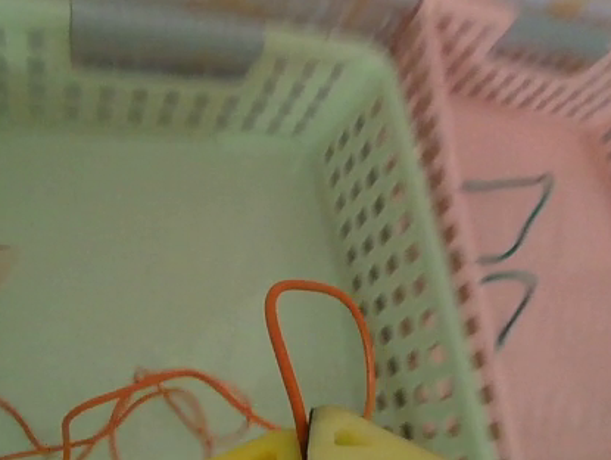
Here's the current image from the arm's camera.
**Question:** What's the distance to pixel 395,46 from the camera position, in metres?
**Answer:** The depth is 0.335 metres.

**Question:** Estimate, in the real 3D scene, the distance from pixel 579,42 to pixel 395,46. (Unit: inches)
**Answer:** ~4.7 inches

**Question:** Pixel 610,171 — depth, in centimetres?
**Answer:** Roughly 42.3 centimetres from the viewpoint.

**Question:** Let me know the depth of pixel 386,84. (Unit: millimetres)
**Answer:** The camera is 271 millimetres from pixel 386,84.

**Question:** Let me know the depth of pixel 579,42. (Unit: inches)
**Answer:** I'd estimate 14.0 inches.

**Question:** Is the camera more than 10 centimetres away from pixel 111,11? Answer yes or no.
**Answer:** yes

